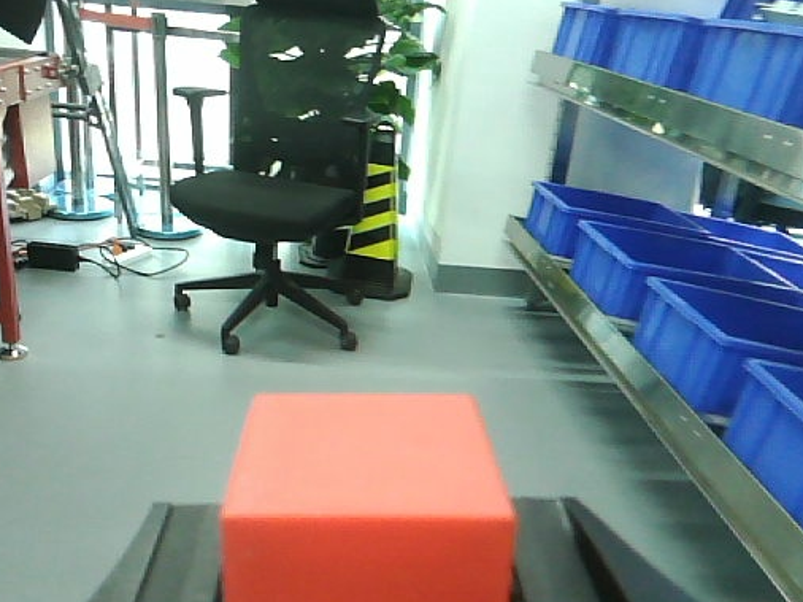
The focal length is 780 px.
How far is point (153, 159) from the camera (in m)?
3.85
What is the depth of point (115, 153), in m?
2.96
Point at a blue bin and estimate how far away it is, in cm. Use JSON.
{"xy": [794, 432], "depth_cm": 116.2}
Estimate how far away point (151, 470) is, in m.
1.81
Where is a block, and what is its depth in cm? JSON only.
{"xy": [367, 512], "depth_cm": 8.4}
